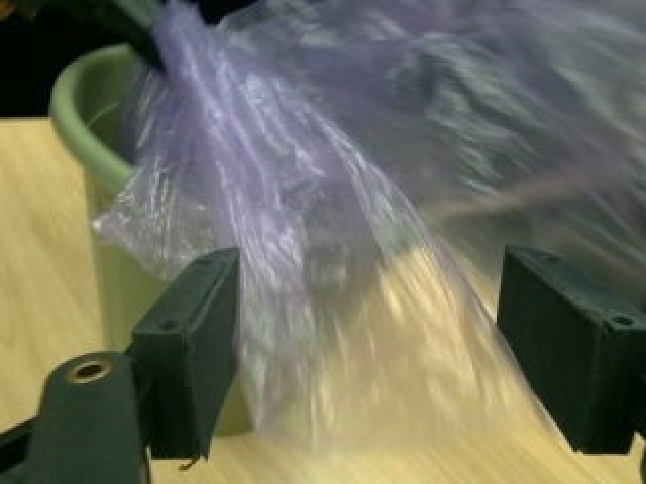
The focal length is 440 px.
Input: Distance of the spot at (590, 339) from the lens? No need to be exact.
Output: 3 inches.
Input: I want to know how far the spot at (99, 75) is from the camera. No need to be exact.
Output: 10 inches.
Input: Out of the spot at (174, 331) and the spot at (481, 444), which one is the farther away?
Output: The spot at (481, 444).
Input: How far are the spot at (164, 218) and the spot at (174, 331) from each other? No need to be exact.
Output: 4 inches.
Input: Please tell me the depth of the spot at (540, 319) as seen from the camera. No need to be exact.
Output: 3 inches.
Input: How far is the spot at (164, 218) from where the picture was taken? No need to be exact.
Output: 7 inches.
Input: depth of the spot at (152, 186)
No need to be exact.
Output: 7 inches.
